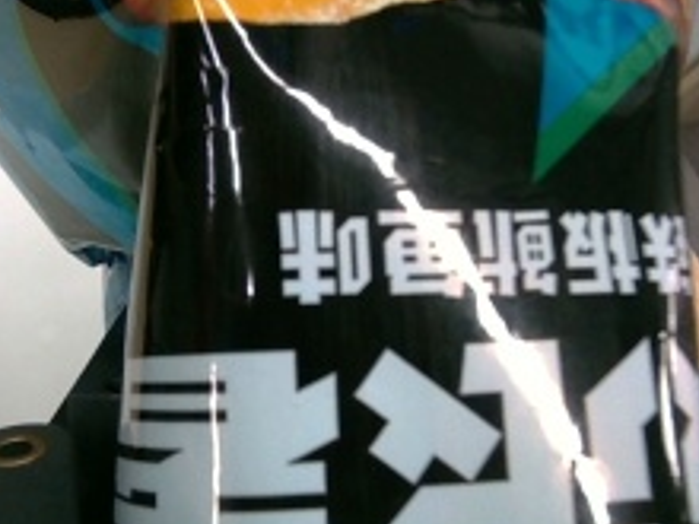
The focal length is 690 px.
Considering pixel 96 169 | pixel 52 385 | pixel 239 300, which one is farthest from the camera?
pixel 52 385

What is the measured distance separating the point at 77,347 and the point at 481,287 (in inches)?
9.03

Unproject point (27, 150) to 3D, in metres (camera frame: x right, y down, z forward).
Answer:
(-0.045, -0.016, 0.094)

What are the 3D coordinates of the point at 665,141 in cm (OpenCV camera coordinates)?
(3.0, -1.1, 6.7)

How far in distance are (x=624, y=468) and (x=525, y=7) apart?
0.140ft

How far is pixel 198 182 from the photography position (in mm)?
60

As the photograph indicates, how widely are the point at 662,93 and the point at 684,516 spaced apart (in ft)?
0.129

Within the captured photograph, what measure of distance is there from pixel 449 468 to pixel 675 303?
2.6 centimetres

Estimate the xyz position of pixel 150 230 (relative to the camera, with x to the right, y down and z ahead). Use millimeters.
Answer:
(-18, -3, 62)

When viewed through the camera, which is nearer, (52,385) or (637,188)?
(637,188)

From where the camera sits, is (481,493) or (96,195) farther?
(96,195)

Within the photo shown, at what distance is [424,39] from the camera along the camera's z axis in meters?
0.063

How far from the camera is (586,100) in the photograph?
0.213 feet

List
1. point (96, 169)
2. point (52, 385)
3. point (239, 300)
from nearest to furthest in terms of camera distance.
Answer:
point (239, 300) < point (96, 169) < point (52, 385)

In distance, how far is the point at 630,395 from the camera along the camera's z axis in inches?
2.52

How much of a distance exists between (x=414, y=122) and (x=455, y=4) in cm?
1.1

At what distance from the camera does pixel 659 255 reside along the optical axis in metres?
0.066

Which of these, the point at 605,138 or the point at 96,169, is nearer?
the point at 605,138

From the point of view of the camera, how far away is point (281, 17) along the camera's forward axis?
6.1 centimetres

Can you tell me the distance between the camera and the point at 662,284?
6.5 centimetres

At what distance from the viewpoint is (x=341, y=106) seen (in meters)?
0.061

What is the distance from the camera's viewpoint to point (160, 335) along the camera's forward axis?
0.060m
